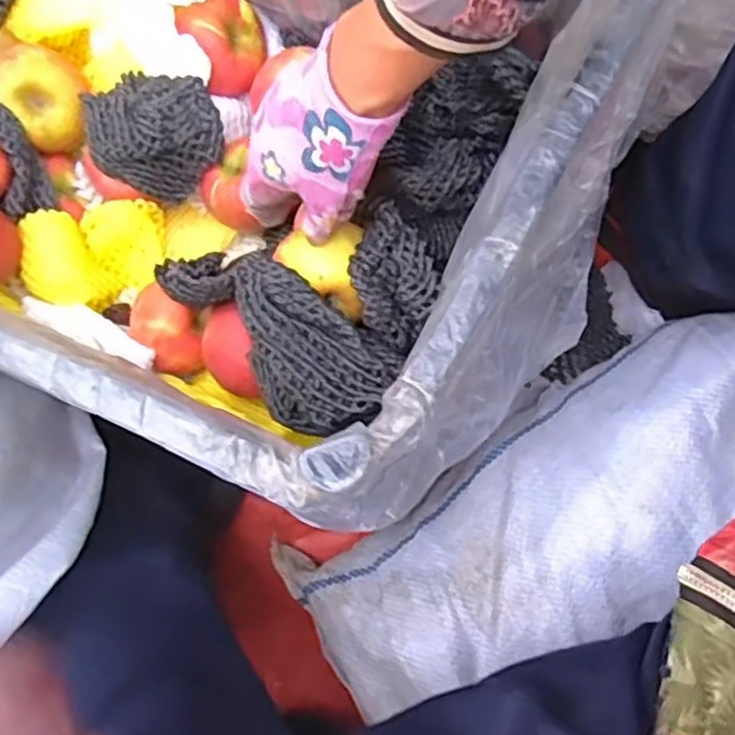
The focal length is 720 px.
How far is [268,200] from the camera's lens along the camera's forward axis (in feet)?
1.394

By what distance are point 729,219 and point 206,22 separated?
1.268 ft

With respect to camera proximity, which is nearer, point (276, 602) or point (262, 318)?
point (262, 318)

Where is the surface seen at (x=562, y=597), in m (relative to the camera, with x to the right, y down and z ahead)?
(0.114, 0.134, 0.415)

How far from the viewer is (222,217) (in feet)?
1.835

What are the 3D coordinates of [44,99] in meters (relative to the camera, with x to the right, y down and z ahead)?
(-0.229, -0.191, 0.526)

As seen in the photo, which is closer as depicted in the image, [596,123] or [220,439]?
[220,439]

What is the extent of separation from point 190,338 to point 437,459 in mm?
249

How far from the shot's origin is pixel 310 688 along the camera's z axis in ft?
1.807

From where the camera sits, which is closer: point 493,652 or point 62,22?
point 493,652

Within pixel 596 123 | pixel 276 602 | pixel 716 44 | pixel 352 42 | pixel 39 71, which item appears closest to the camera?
pixel 352 42

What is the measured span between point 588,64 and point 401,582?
0.314 m

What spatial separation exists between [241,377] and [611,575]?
0.266 meters

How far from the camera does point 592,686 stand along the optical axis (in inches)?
13.61

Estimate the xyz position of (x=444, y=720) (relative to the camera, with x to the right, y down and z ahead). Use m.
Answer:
(0.035, 0.160, 0.324)

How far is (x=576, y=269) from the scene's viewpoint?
1.210 feet

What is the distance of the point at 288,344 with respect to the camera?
1.448 ft

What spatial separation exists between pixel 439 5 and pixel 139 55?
13.20 inches

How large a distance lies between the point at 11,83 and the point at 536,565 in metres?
0.481

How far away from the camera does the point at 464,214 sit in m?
0.477

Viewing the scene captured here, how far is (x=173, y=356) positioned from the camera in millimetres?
519

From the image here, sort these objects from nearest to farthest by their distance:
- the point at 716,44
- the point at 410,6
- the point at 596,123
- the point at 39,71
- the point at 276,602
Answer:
the point at 410,6 → the point at 596,123 → the point at 716,44 → the point at 39,71 → the point at 276,602

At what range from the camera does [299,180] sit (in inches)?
15.50
